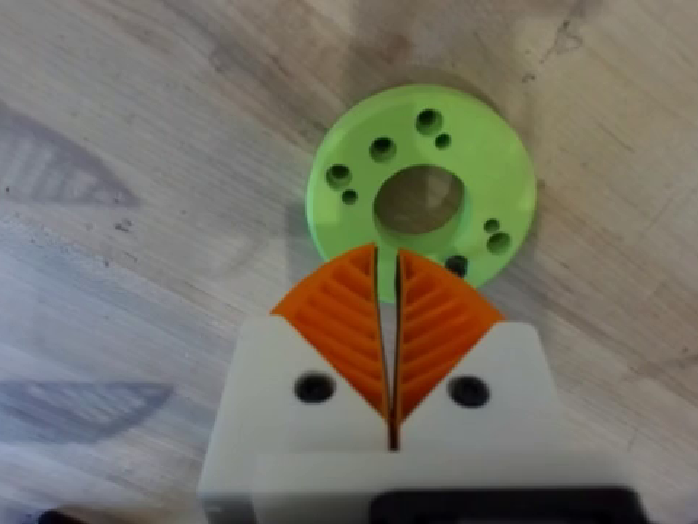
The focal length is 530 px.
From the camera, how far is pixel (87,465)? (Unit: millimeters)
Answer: 305
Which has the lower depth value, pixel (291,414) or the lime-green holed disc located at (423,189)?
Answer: pixel (291,414)
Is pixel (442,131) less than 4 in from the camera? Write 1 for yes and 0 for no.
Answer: 0
